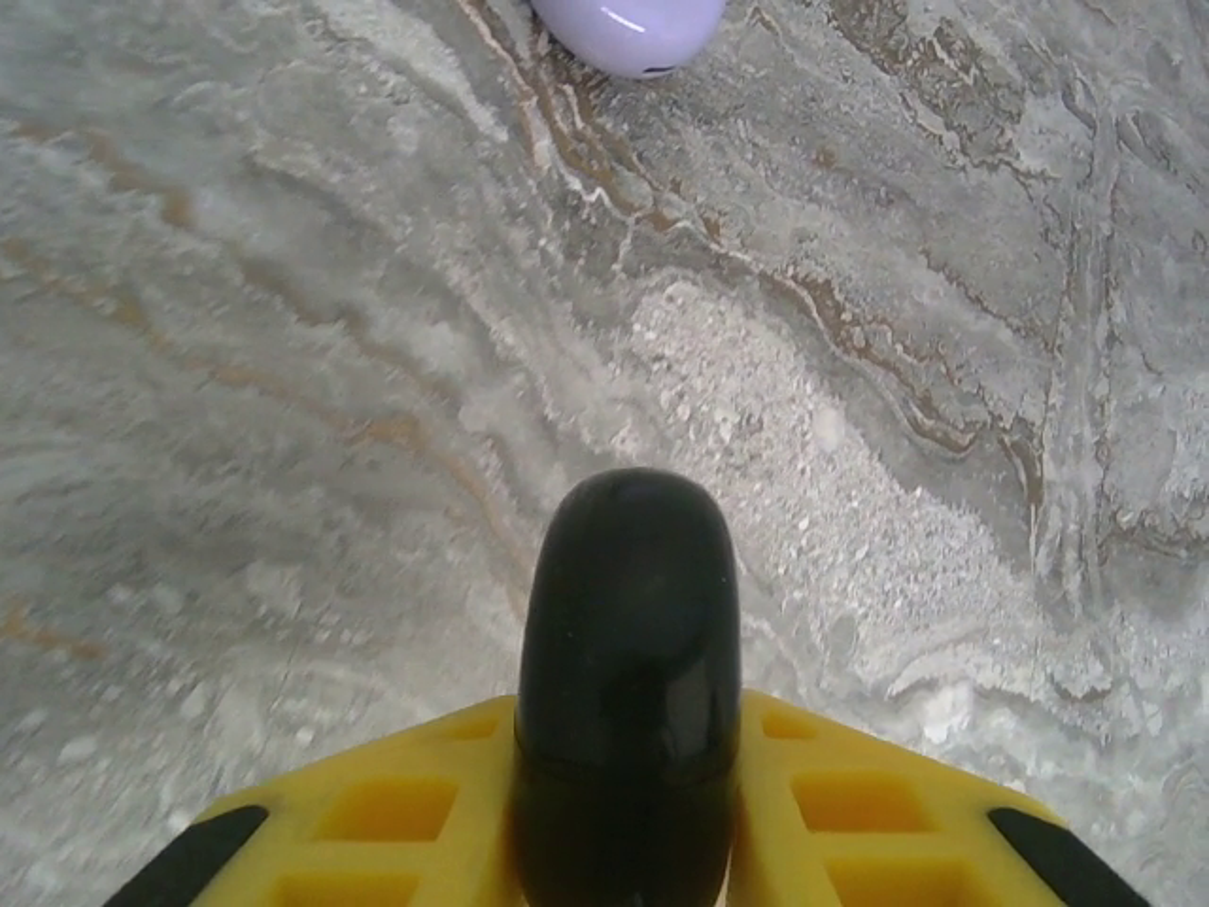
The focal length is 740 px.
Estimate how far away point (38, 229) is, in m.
0.111
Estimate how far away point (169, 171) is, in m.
0.121
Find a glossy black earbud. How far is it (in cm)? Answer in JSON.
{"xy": [628, 707], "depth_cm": 6.0}
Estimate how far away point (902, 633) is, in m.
0.206
